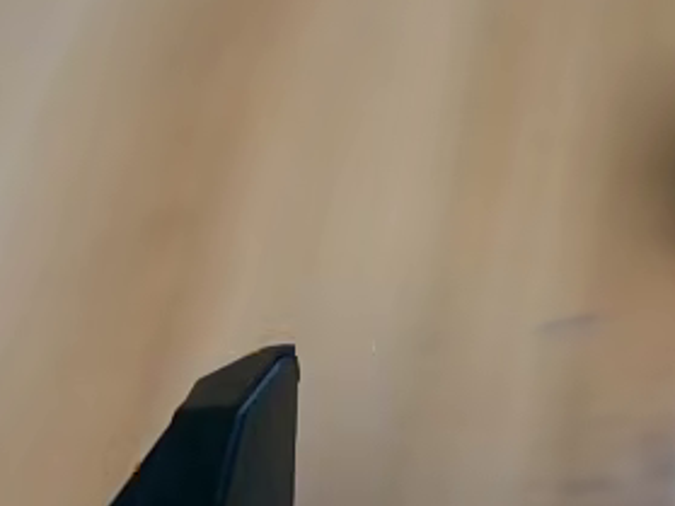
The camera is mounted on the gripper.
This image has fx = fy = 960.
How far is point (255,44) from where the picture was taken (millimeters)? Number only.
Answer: 315
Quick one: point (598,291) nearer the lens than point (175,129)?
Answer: yes
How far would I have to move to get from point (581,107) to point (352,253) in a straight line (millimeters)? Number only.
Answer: 80
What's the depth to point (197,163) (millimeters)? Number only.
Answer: 298
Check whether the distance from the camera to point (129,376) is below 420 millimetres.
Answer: yes
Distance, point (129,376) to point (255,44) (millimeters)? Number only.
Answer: 115
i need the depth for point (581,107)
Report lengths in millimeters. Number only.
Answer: 276
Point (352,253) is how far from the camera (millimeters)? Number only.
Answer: 271
